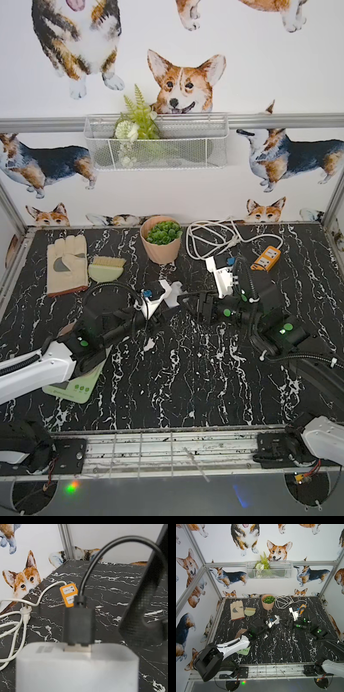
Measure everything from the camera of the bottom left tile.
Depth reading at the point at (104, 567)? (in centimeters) Its depth is about 67.4 cm.
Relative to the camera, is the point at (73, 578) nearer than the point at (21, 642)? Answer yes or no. No.
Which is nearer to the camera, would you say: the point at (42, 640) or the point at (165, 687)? Going with the point at (165, 687).
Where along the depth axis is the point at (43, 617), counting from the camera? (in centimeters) I'd estimate 52.0 cm.
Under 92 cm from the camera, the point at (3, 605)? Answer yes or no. Yes.
